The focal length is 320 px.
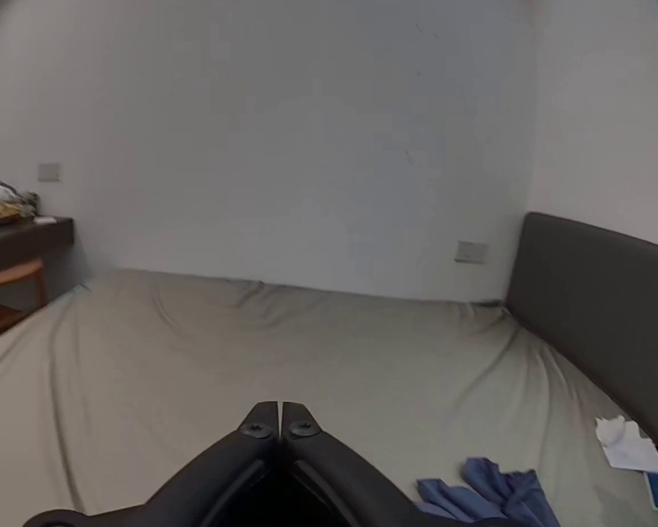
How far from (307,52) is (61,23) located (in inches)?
55.70

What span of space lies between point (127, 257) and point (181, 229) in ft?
1.108

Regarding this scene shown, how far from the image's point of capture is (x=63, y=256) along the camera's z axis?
4.440ft

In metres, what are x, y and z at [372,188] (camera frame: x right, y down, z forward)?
(0.196, -0.327, 1.389)

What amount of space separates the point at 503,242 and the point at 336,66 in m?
1.137

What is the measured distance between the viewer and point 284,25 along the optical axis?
1.175 metres

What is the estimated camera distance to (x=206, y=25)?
1141mm

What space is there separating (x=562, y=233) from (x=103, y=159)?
209.1 centimetres

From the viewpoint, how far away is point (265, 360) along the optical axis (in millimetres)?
872

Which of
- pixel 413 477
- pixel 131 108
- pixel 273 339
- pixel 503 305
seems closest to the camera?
pixel 413 477

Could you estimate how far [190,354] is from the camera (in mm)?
830

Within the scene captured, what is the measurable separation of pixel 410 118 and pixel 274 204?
71.7cm

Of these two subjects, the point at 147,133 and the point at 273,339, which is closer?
the point at 273,339

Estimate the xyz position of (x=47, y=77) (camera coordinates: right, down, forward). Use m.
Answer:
(-1.472, -1.025, 1.089)

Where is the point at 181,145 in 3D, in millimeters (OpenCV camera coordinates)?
(-647, -533, 1278)

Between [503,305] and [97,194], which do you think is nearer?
[97,194]

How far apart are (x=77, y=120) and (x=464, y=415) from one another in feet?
6.537

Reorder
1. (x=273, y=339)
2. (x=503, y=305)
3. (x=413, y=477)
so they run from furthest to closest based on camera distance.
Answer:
(x=503, y=305) → (x=273, y=339) → (x=413, y=477)

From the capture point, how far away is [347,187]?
138.1 centimetres

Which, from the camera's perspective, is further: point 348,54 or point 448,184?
point 448,184

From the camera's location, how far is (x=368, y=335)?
3.639ft

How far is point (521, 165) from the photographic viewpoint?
4.581 ft

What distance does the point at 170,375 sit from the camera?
0.718 meters
